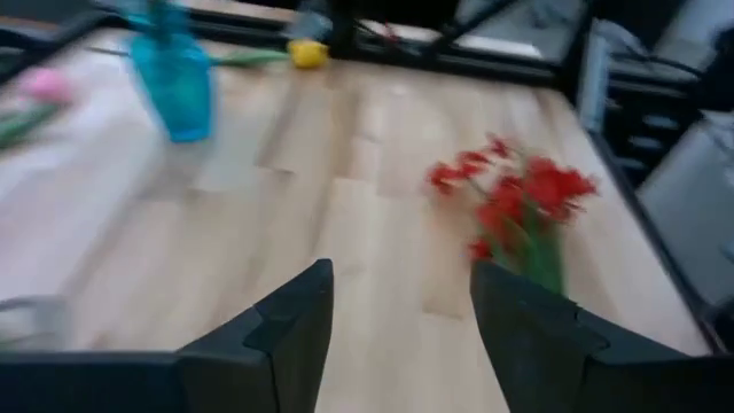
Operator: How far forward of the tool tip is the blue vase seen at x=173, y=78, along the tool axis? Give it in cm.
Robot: 27.2 cm
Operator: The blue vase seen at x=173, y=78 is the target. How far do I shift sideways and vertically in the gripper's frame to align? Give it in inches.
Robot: Left 7.8 in, then up 2.1 in
